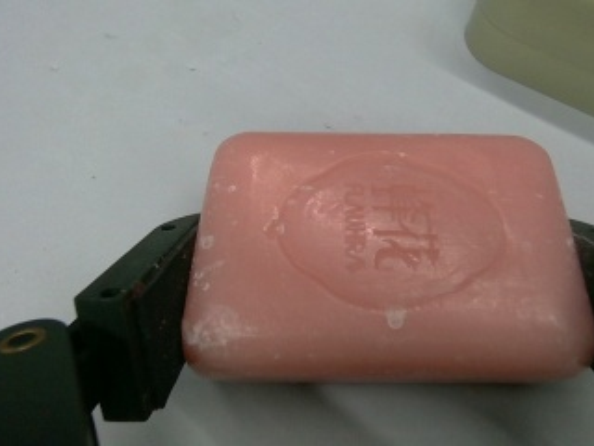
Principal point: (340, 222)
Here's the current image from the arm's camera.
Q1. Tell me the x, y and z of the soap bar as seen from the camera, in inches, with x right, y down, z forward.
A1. [0.3, 0.3, 2.8]

